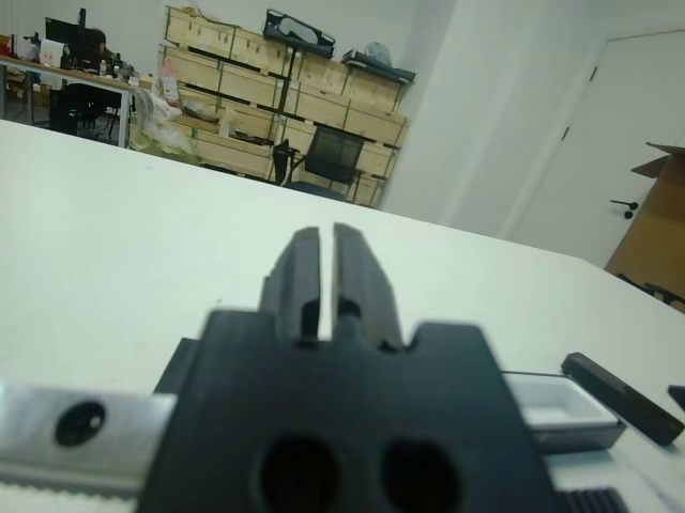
Along the viewing direction, how far away is the point at (412,199), in meters?
2.79 metres
Report the depth value at the point at (645,67). Use meters.
1.93 metres
which is deeper the point at (323,121) or the point at (657,322)
the point at (323,121)
Report the depth value at the point at (123,370). Use meters.
0.16 metres
Estimate the camera's range to the point at (295,152). Use meters.
2.47 metres
